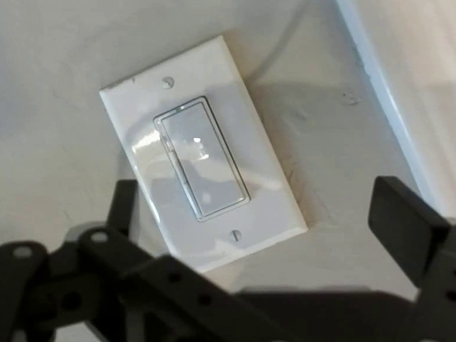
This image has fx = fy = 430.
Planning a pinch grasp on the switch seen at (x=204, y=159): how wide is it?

It measures about 33 millimetres.

